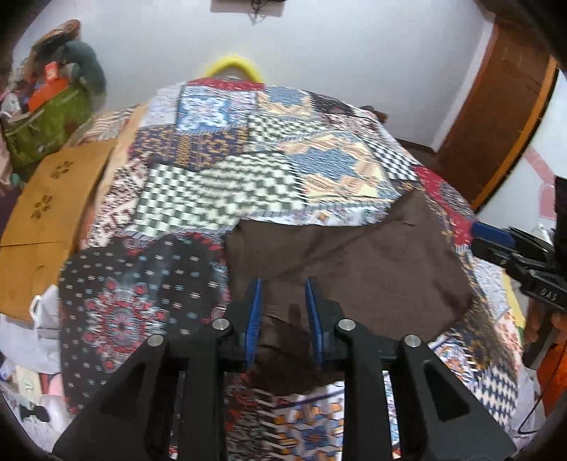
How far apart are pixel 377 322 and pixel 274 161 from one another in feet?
0.94

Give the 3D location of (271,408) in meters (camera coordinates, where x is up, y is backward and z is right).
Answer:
(-0.141, -0.128, -0.010)

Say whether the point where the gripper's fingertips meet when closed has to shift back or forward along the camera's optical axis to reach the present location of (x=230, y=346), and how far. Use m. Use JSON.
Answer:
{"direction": "back", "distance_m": 0.063}

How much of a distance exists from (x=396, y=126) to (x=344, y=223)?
1975 millimetres

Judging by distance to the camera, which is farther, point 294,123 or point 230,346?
point 294,123

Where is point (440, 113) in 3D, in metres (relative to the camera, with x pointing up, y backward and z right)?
(1.195, -1.588, 1.623)

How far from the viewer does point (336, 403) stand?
4.97 inches

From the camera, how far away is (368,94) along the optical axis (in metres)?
1.38

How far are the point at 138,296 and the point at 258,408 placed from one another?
0.16 meters

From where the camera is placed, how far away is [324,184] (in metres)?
0.31

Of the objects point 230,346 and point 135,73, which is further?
point 135,73

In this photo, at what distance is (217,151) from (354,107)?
521 millimetres

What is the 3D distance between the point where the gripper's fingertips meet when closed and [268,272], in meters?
0.05

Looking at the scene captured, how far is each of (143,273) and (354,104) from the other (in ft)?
5.77

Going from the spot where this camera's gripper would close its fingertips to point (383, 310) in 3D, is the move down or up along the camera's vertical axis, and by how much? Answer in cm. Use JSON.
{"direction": "down", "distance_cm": 3.7}

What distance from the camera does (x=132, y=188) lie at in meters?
0.31

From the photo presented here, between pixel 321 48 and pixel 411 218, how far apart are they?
1413 millimetres

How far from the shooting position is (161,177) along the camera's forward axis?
13.90 inches

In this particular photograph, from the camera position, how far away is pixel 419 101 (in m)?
1.47

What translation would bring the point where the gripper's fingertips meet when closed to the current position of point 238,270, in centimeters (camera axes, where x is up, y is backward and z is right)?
(0.0, -5.0, -3.8)

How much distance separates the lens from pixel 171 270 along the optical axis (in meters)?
0.22

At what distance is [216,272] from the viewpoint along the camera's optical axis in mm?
212

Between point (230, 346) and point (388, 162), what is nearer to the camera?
point (230, 346)

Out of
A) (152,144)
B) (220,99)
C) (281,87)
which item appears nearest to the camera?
(152,144)

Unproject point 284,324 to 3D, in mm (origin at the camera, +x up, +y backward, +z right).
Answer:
(-63, -134, 0)

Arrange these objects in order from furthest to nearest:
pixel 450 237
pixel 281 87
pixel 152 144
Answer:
pixel 281 87
pixel 152 144
pixel 450 237

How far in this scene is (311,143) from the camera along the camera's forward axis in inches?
17.01
